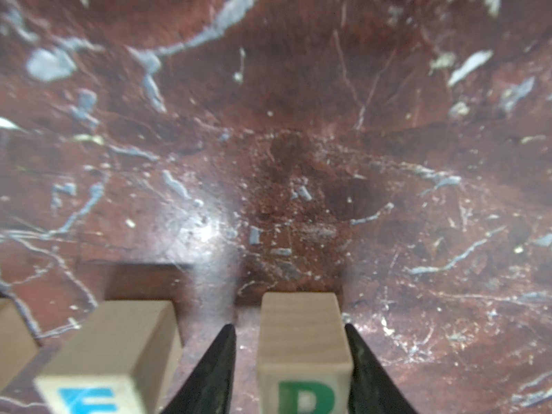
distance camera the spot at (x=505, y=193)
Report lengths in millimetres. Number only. 78
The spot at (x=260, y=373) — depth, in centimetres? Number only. 7.3
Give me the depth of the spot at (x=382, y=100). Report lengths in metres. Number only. 0.068
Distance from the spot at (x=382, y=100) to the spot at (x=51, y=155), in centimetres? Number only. 10.5
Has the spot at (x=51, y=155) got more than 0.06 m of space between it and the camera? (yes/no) yes
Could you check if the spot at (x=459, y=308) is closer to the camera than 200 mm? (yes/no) yes
